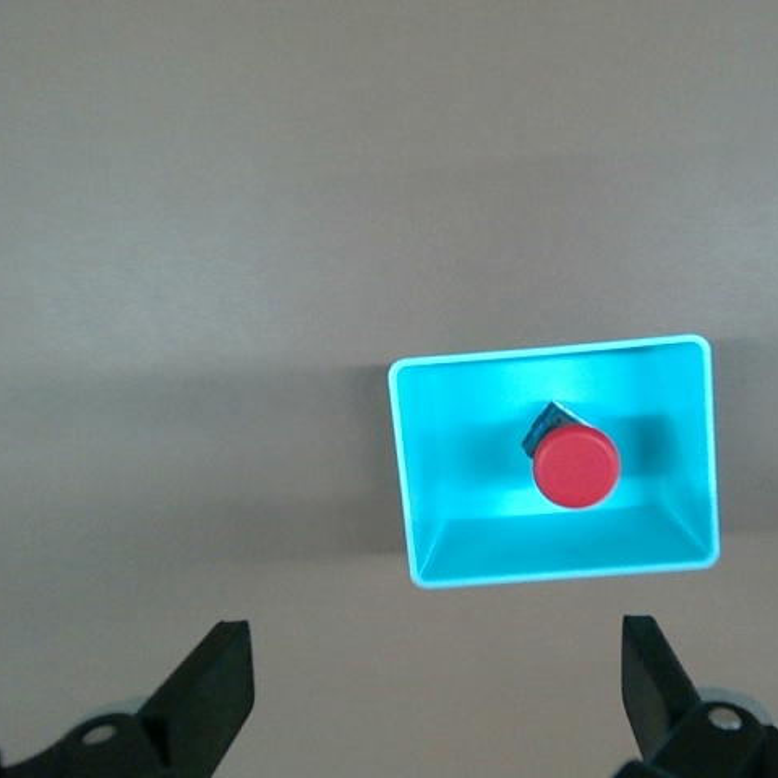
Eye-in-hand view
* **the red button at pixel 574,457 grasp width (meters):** 0.04
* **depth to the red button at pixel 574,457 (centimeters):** 27
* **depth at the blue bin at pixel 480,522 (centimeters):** 36
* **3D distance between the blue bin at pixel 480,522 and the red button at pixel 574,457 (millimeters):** 110
